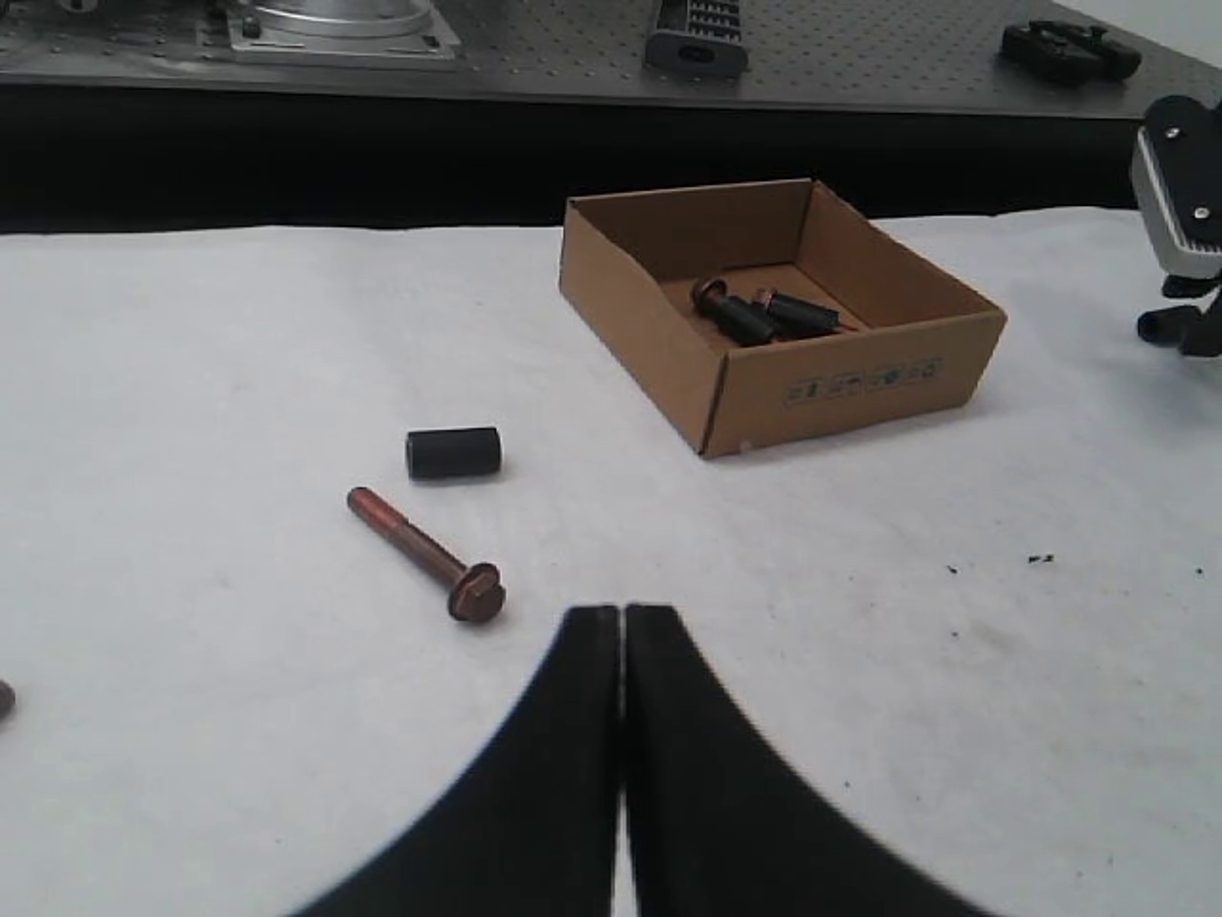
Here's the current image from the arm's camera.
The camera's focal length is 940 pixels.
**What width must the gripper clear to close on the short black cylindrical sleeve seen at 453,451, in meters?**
approx. 0.02 meters

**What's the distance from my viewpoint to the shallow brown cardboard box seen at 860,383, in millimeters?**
approx. 396 millimeters

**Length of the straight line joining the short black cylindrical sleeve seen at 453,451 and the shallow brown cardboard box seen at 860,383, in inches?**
approx. 7 inches

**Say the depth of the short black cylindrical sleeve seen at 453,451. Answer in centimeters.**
approx. 34 centimeters

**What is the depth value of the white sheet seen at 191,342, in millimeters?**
approx. 396 millimeters

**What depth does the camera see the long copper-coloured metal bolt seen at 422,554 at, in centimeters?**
approx. 30 centimeters

